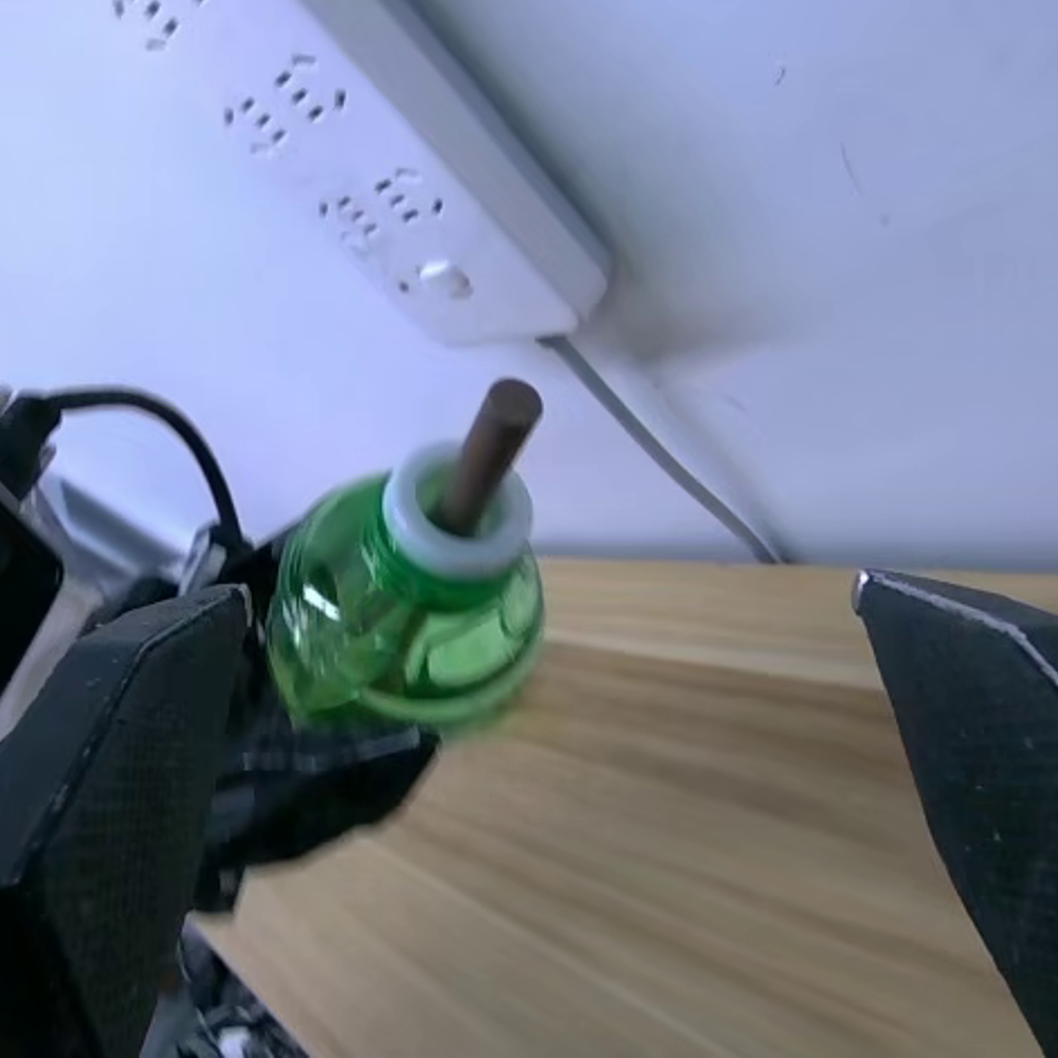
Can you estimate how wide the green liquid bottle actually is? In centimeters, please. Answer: approx. 5 centimetres
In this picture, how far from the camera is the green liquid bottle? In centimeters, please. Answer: approx. 14 centimetres
